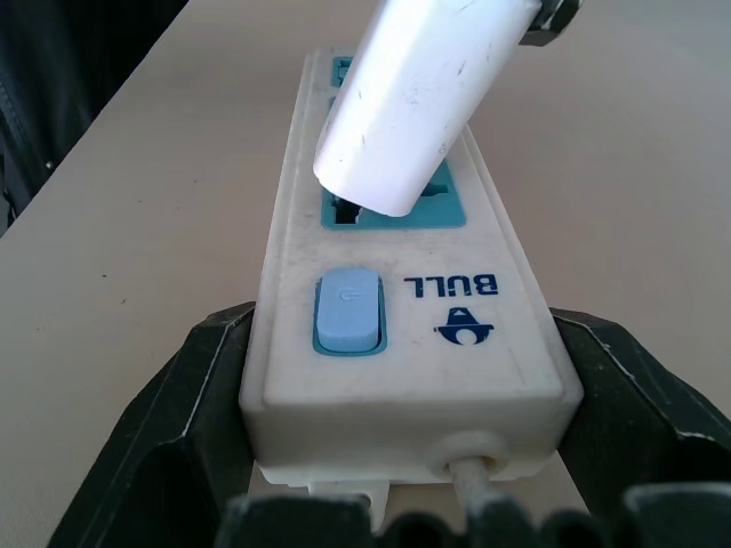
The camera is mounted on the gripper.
Check whether pixel (x=500, y=226) lies at a greater depth than the power strip at (x=401, y=353). Return JSON.
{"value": true}
The white charger at (x=414, y=104): less than 0.2 meters from camera? Return JSON.
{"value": true}
Distance, the power strip at (x=401, y=353) to the white charger at (x=414, y=104)? [meters] Return JSON.
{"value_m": 0.043}
What distance separates pixel (x=313, y=362) from the camera? [meters] Return JSON.
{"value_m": 0.074}
